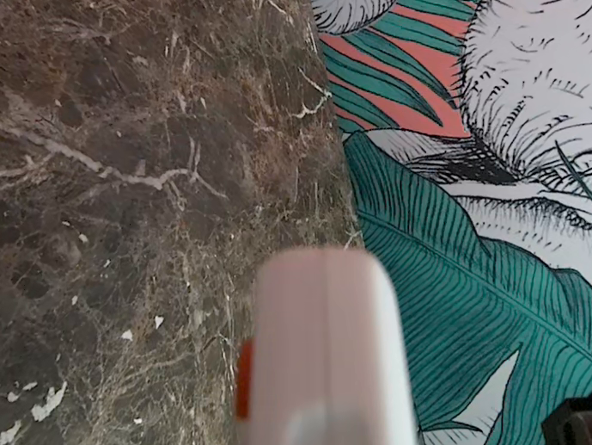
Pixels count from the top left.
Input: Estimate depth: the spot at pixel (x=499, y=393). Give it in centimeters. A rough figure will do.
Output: It's roughly 81 cm from the lens.
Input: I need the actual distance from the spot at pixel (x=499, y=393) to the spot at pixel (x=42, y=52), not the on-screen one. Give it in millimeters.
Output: It comes to 728 mm.
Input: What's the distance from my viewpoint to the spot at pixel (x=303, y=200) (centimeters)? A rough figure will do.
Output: It's roughly 60 cm from the lens.
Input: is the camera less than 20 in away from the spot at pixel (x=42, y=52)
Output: yes
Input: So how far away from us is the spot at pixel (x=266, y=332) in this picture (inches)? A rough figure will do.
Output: Approximately 3 in.
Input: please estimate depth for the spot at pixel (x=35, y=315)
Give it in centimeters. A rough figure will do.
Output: I'd estimate 26 cm.
